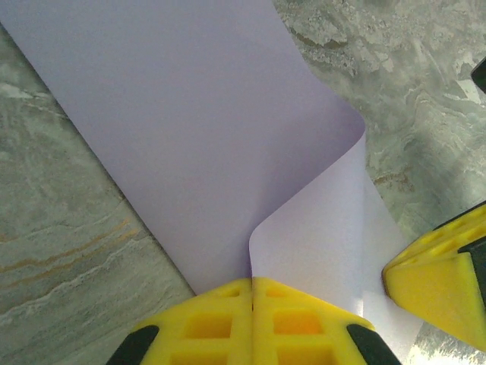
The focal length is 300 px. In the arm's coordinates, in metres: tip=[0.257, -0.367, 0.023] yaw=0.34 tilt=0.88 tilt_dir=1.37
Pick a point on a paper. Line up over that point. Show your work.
Paper: at (194, 98)
Spot straight below the gripper: (241, 293)
Gap right in the image ~ -0.021 m
Gap up in the image ~ 0.065 m
Image right, in the arm's axes = (cos(yaw), sin(yaw)) = (cos(0.34), sin(0.34)) = (0.943, 0.333)
Image up, in the arm's axes = (-sin(yaw), cos(yaw)) = (-0.333, 0.943)
Move = gap right * image right + gap up * image up = -0.021 * (0.943, 0.333) + 0.065 * (-0.333, 0.943) = (-0.041, 0.054) m
Target = tip + move = (0.257, -0.367) + (-0.041, 0.054) = (0.216, -0.313) m
Distance to move = sqrt((-0.041)**2 + 0.054**2) = 0.068 m
Lined up before moving (within 0.02 m)? 0.068 >= 0.02, so no
